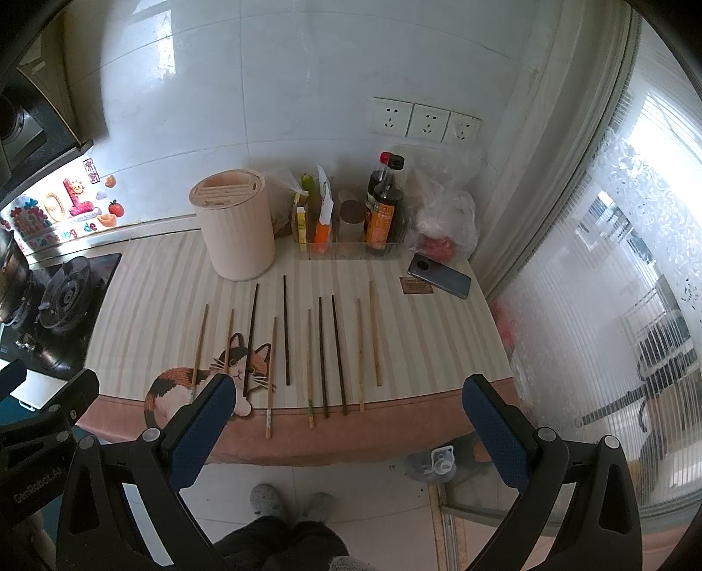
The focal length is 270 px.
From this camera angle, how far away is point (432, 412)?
0.435 meters

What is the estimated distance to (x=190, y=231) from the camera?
621 mm

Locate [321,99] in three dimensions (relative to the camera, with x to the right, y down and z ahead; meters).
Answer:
(-0.056, -0.387, 0.429)

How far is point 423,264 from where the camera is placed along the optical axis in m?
0.629

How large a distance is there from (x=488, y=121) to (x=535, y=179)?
0.174 m

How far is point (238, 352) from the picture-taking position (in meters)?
0.461

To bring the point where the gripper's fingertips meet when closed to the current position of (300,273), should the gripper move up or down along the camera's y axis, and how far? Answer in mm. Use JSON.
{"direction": "up", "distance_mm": 83}

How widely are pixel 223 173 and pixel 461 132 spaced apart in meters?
0.532

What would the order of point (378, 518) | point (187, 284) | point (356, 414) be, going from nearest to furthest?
point (356, 414)
point (187, 284)
point (378, 518)

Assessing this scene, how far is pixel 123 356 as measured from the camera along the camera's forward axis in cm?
40.8

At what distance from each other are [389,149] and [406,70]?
194 mm

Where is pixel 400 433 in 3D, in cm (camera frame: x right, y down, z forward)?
(8.6, 23.5, 41.0)

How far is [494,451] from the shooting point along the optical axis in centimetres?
7.8

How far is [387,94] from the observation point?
0.429m

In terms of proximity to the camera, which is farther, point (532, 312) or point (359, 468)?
point (359, 468)

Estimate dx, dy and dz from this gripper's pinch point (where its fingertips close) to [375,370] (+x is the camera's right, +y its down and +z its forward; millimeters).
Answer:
(45, 99, 344)

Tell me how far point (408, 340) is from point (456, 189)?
0.362 m

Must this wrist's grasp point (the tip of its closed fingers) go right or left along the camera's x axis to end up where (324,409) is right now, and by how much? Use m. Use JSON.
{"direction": "left", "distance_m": 0.044}

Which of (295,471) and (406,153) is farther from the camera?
(295,471)

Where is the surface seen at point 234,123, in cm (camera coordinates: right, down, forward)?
(-23.7, -35.5, 43.5)

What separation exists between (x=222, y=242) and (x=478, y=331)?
1.843 ft

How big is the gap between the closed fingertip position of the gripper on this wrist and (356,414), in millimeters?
337

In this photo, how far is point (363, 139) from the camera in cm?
51.6

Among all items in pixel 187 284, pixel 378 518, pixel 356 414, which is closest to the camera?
pixel 356 414

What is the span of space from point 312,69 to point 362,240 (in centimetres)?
39.4

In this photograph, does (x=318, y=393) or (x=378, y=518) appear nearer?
(x=318, y=393)

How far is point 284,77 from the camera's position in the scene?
1.235 feet
